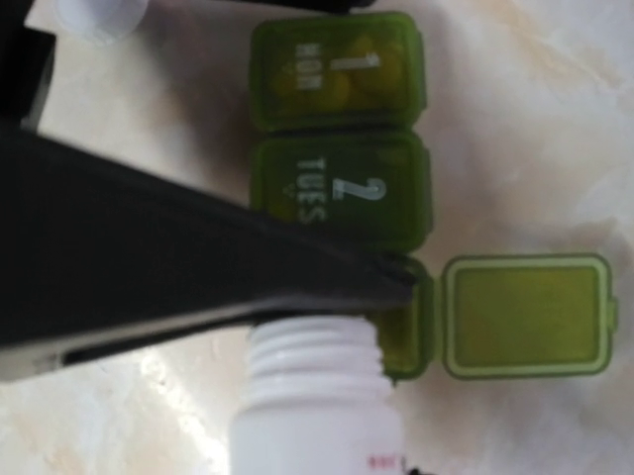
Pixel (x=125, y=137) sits 150 mm from the camera.
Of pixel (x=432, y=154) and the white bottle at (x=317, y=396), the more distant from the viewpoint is pixel (x=432, y=154).
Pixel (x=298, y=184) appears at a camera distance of 115 mm.
